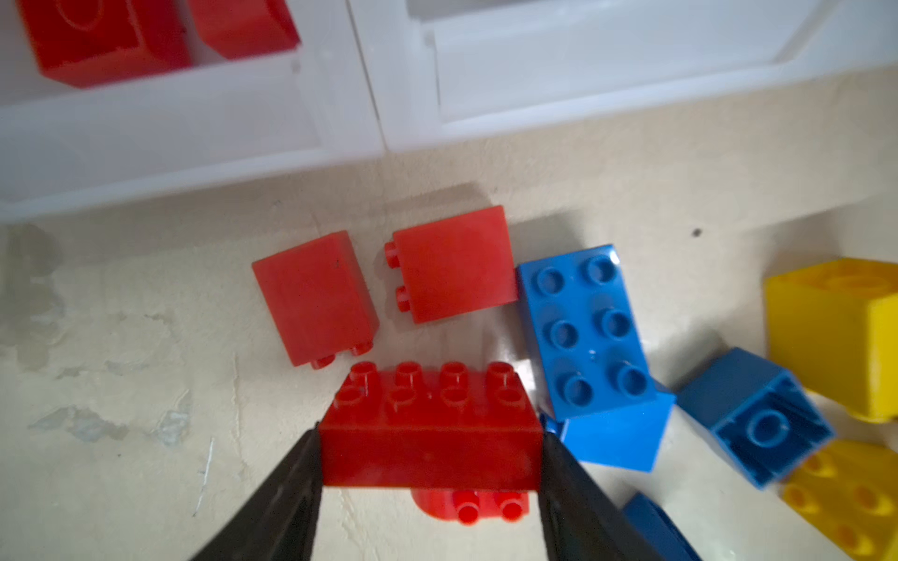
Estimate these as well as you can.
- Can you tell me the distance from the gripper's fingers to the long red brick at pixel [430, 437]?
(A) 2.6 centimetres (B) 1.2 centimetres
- B
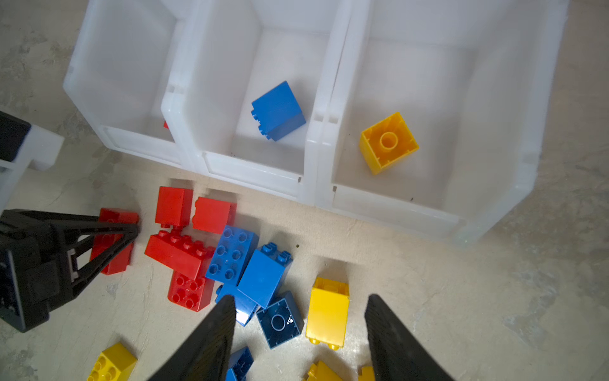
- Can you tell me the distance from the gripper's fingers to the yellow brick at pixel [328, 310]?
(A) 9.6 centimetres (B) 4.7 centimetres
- A
